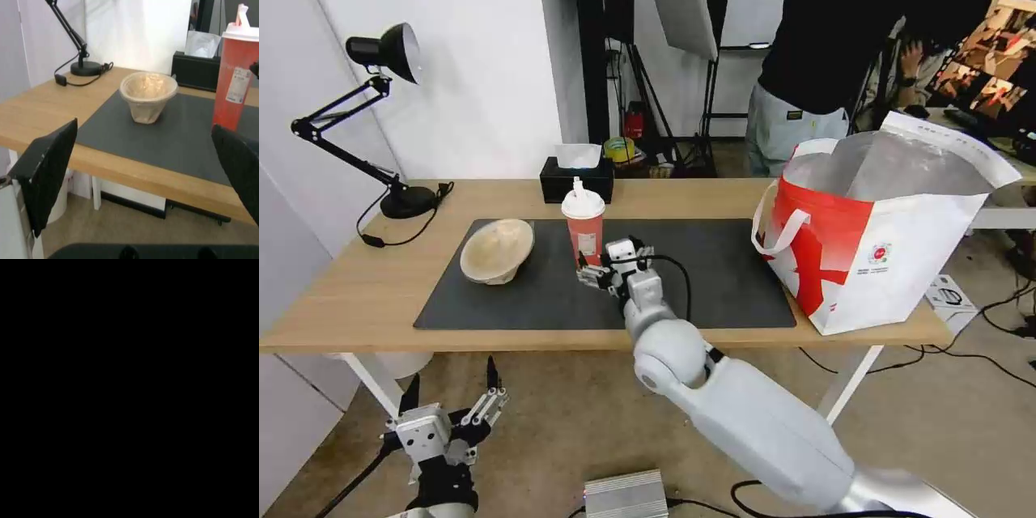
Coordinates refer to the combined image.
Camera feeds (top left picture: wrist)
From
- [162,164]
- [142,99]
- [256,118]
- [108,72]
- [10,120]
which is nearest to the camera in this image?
[162,164]

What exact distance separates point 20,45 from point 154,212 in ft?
3.918

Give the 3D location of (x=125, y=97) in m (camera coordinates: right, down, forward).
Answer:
(-0.008, -0.056, 0.402)

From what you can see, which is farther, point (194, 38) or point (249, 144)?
point (194, 38)

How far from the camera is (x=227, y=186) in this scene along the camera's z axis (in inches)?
11.68

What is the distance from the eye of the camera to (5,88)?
94.5 cm

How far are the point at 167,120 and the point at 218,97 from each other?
0.436 feet

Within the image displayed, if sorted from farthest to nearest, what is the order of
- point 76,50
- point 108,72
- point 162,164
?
point 76,50, point 108,72, point 162,164

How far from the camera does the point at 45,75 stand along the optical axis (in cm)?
107.9

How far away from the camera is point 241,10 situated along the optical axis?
375 millimetres

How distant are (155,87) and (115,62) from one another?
483mm

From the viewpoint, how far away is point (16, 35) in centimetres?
98.6

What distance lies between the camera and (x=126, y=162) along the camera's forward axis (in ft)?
1.114

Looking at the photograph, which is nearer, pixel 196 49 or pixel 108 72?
pixel 196 49

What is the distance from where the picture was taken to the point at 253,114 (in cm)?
54.3

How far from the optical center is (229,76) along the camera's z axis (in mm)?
382

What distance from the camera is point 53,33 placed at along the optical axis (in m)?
0.980

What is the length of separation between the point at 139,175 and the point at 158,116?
0.679 ft

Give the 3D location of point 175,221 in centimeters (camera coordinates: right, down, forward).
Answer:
(33.3, 49.6, 125.3)

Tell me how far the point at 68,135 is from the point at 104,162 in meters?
0.227

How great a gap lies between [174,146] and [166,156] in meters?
0.040

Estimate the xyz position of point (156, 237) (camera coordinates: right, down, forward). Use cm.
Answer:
(18.0, 53.7, 115.2)

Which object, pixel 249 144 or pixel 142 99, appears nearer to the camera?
pixel 249 144
